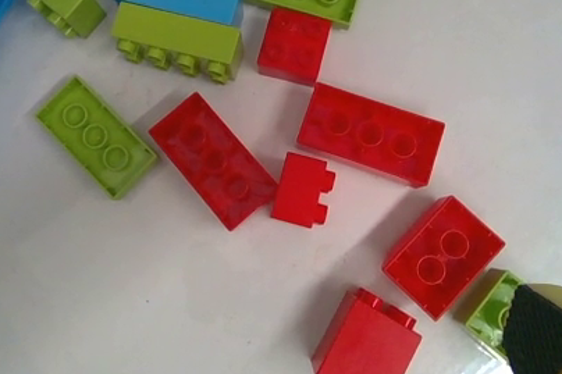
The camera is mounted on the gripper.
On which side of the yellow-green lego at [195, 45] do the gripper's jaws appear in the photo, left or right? right
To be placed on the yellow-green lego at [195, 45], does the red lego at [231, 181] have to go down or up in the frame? up
